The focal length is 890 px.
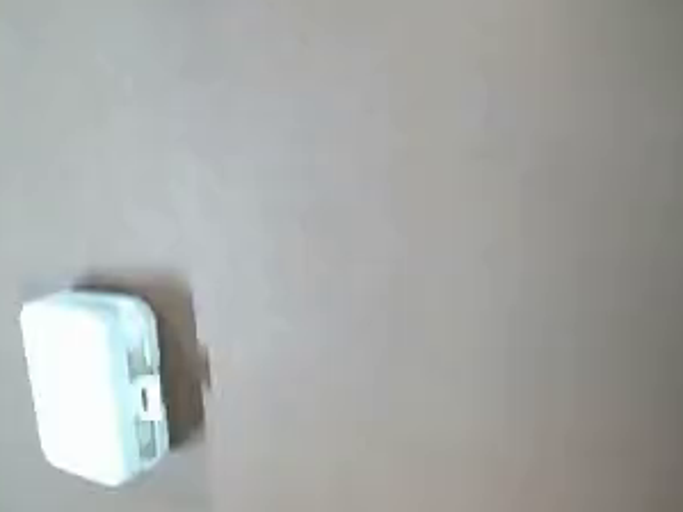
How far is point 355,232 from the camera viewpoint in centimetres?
49.0

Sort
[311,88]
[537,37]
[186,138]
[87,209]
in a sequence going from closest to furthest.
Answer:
[537,37] → [311,88] → [186,138] → [87,209]

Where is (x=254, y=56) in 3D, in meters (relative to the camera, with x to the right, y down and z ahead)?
(-0.045, -0.104, 0.488)

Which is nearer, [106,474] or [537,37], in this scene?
[537,37]

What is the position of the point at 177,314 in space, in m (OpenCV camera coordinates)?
(-0.098, 0.036, 0.546)

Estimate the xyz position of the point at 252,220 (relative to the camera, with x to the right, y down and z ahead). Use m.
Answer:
(-0.049, -0.019, 0.512)

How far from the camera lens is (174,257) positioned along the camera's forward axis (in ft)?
1.762

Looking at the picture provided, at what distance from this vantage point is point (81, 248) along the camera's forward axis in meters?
0.560

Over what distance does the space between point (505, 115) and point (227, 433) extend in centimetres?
26.1

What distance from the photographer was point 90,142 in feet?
1.767

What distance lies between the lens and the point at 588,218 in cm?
44.2

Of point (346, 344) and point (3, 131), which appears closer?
point (346, 344)

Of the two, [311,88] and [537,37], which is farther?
[311,88]

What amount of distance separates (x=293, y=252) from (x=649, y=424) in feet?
0.715

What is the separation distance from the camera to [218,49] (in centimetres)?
49.5

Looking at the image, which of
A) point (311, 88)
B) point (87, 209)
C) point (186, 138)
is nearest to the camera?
point (311, 88)

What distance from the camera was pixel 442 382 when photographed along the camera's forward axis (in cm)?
49.2

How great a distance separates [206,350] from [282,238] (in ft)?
0.297

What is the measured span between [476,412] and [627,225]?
13.5 centimetres

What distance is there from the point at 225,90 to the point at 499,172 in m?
0.157

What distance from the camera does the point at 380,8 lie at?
17.97 inches

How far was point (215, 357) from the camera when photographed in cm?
54.4

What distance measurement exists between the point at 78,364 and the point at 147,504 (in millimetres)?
125
